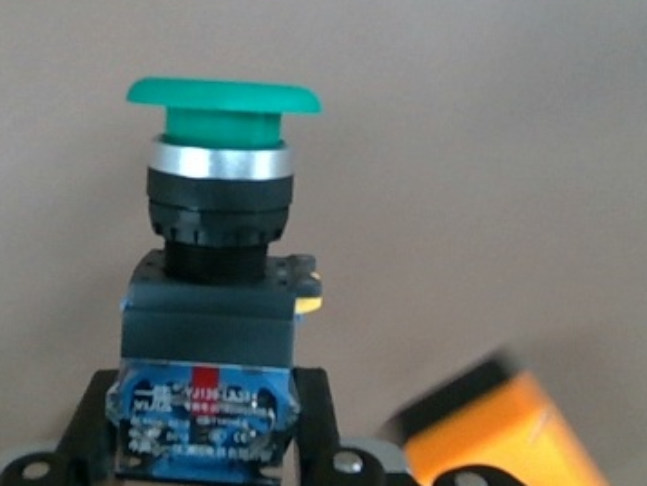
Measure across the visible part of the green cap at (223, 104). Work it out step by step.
True span ≈ 1.2 cm
Endpoints: (221, 146), (225, 82)
Span in pixels = √((225 − 221)² + (146 − 82)²) = 64 px
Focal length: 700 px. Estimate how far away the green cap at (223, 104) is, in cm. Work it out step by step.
Depth = focal length × true span / span in pixels = 700 × 1.2 / 64 = 13.1 cm
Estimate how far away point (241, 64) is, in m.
0.349
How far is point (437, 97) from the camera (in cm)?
34.9
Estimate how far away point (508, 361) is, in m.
0.376
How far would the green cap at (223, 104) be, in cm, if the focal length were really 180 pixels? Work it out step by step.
Depth = focal length × true span / span in pixels = 180 × 1.2 / 64 = 3.4 cm
